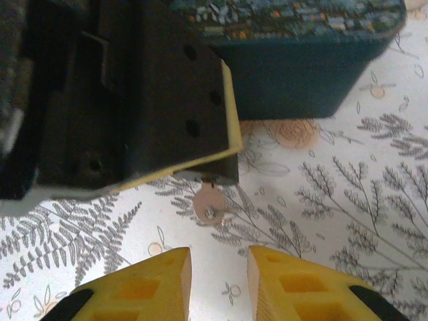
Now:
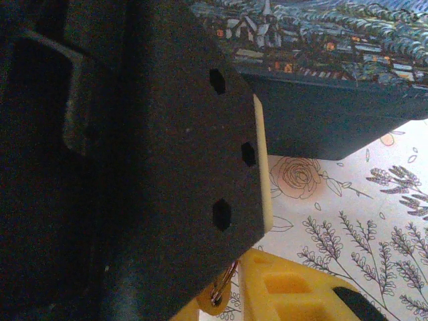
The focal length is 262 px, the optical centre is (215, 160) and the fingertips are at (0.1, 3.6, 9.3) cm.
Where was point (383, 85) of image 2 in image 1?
[319, 37]
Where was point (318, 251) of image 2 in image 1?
[313, 190]
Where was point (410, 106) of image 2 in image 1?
[348, 51]
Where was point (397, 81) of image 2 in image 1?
[331, 32]
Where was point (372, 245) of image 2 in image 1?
[363, 183]
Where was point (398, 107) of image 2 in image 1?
[340, 53]
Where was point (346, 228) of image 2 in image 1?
[339, 170]
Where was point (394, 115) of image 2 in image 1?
[344, 62]
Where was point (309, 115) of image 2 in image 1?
[276, 72]
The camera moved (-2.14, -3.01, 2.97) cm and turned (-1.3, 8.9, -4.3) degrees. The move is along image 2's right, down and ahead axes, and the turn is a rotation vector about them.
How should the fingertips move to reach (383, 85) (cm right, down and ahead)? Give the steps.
Same point in image 1: (319, 37)
Lens distortion: small
Corrected for the turn = (319, 37) rotated by (1.3, -8.9, 4.3) degrees = (284, 42)
Disparity in x = 284 - 383 = -99 px
Pixels from centre = 284 - 215 = 69 px
Depth = (focal length * move right - pixels from centre * move ahead) / disparity = (262 * (-2.14) - 69 * 2.97) / (-99) = (-560.68 - 204.93) / (-99) = -765.61 / (-99) = 7.7 cm
Right of the camera = (x - centre x) * depth / focal length = (383 - 215) * 7.7 / 262 = 4.9 cm
Down from the camera = (y - centre y) * depth / focal length = (85 - 160) * 7.7 / 262 = -2.2 cm
Offset = (right, down, depth) - fingertips = (4.9, -2.2, 7.7) - (0.1, 3.6, 9.3) = (4.8, -5.8, -1.6) cm
If I closed now, would that point be between the fingertips? no
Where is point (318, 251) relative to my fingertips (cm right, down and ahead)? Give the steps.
Same point in image 1: (313, 190)
Lens distortion: small
Corrected for the turn = (313, 190) rotated by (1.3, -8.9, 4.3) degrees = (267, 188)
Disparity in y = 188 - 251 = -63 px
Pixels from centre = 188 - 160 = 28 px
Depth = (focal length * move down - pixels from centre * move ahead) / disparity = (262 * (-3.01) - 28 * 2.97) / (-63) = (-788.62 - 83.16) / (-63) = -871.78 / (-63) = 13.8 cm
Right of the camera = (x - centre x) * depth / focal length = (318 - 215) * 13.8 / 262 = 5.4 cm
Down from the camera = (y - centre y) * depth / focal length = (251 - 160) * 13.8 / 262 = 4.8 cm
Offset = (right, down, depth) - fingertips = (5.4, 4.8, 13.8) - (0.1, 3.6, 9.3) = (5.3, 1.2, 4.5) cm
If I closed now, would that point be between the fingertips? no
